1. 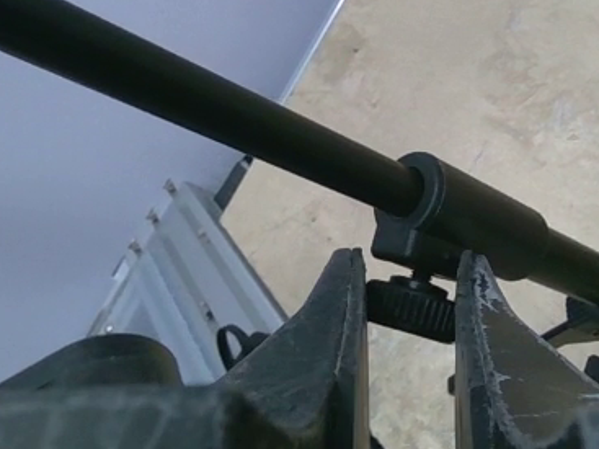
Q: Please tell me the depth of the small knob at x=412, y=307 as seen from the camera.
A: 5.3 in
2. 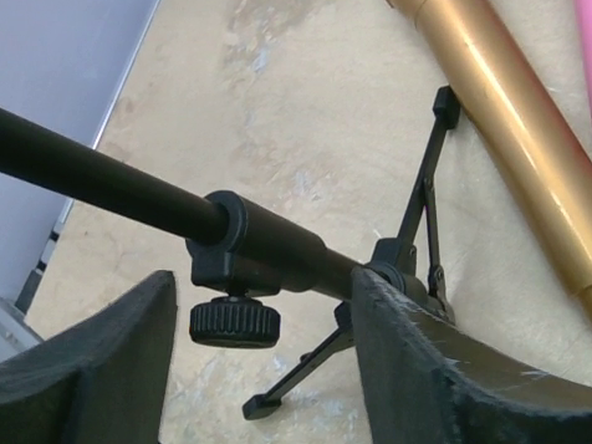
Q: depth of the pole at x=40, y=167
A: 3.9 in
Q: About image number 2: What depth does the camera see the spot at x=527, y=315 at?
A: 9.2 in
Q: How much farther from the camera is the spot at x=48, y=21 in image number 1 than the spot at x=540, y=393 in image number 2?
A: 1.4 in
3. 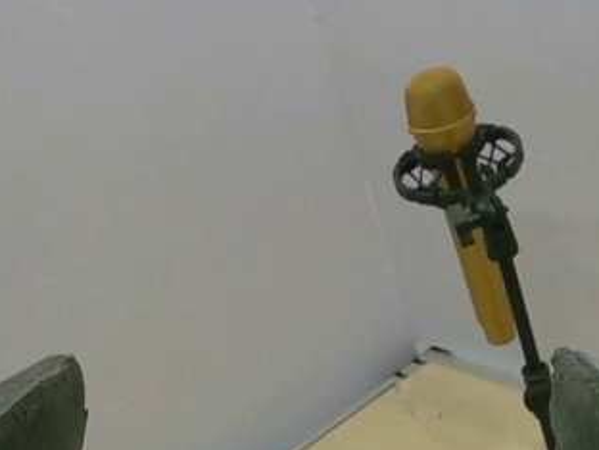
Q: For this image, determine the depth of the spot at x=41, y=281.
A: 29.8 in
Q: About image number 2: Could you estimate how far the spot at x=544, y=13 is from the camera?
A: 10.5 in
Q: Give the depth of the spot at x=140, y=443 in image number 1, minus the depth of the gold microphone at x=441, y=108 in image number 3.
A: -21.0 in
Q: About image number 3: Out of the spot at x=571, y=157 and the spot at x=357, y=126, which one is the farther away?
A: The spot at x=357, y=126
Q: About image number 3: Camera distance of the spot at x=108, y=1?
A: 30.0 in
